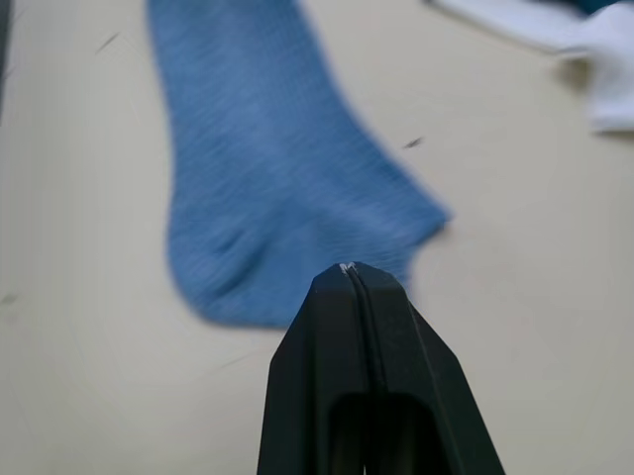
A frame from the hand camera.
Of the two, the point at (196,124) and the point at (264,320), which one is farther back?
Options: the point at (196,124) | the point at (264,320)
the point at (196,124)
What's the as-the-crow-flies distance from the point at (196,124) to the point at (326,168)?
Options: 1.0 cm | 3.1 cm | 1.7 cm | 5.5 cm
5.5 cm
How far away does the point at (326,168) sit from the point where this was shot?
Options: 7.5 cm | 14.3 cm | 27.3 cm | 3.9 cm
14.3 cm
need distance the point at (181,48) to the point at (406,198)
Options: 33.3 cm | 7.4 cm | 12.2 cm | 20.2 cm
12.2 cm
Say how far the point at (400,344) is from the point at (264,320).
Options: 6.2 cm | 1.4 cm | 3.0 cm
6.2 cm
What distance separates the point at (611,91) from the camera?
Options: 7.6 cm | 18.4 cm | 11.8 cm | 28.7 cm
18.4 cm
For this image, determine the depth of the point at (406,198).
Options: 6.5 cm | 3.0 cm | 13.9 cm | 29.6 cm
13.9 cm
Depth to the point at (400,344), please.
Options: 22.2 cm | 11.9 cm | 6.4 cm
6.4 cm
